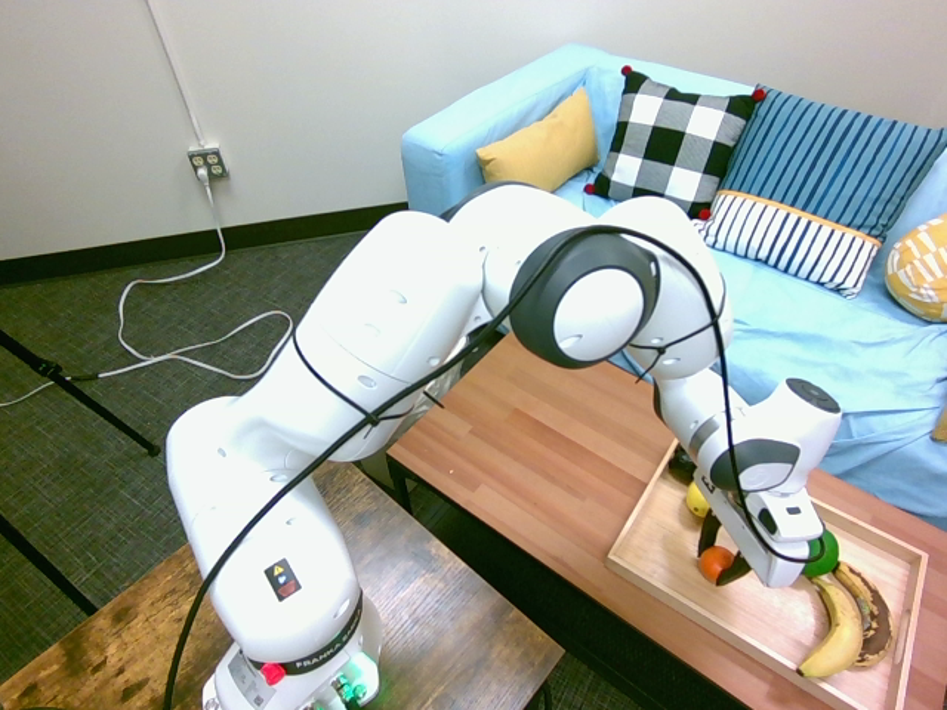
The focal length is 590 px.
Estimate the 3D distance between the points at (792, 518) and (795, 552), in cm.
4.3
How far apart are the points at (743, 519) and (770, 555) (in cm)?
6.2
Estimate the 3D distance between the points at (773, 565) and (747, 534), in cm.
5.8
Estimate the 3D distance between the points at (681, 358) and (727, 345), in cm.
4.6
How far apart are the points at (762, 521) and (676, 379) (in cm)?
31.7
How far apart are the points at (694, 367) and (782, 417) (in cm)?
21.7
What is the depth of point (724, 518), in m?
0.849
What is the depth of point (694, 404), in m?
0.729
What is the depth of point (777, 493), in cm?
74.1
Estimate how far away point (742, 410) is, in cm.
70.0
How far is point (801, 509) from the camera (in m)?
0.738
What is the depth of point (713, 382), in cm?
74.6
